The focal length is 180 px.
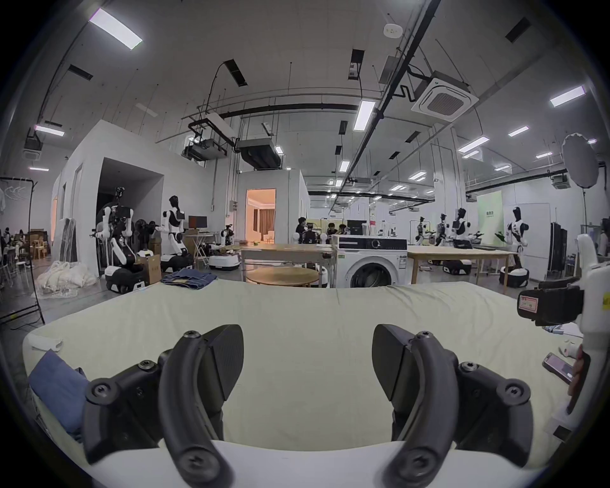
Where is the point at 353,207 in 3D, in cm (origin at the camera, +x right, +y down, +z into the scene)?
(215.6, -164.5, 775.8)

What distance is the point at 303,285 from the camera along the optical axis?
1550mm

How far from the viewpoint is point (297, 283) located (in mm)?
1527

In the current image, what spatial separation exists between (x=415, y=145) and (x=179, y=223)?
32.077ft

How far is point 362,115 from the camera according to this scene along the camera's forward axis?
10.415 ft

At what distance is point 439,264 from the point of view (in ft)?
13.830

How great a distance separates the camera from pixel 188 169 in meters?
4.582

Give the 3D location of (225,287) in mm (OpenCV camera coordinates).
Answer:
(-423, 228, 883)

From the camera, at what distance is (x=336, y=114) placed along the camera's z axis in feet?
18.137

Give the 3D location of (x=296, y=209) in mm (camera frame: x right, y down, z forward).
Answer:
(-297, -1235, 6345)

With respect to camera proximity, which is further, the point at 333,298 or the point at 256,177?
the point at 256,177

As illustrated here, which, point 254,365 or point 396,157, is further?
point 396,157

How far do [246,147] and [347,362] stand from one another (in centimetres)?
570.9

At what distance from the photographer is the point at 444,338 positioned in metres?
0.392

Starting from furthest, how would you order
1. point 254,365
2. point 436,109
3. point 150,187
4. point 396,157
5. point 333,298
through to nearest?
point 396,157
point 150,187
point 436,109
point 333,298
point 254,365

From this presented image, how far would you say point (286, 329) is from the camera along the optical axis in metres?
0.518

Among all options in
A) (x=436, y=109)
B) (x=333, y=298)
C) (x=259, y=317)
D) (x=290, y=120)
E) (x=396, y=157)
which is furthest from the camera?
(x=396, y=157)

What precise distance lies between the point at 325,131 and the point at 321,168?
1.871 metres

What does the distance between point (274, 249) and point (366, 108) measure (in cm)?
348.7

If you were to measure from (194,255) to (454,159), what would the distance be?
30.294 ft

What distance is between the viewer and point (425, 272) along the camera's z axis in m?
3.776

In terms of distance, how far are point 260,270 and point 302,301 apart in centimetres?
128.9
